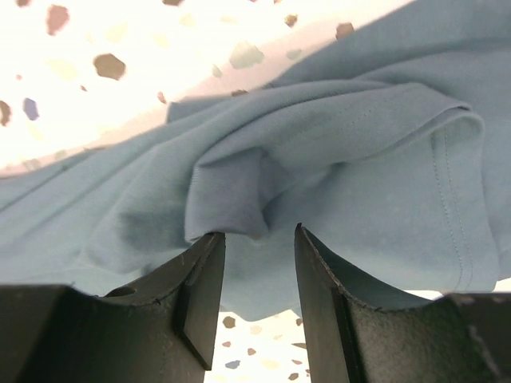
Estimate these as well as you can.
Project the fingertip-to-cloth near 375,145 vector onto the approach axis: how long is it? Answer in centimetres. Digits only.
4.2

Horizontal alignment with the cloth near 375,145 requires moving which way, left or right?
right

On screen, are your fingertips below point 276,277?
no

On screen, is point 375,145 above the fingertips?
yes

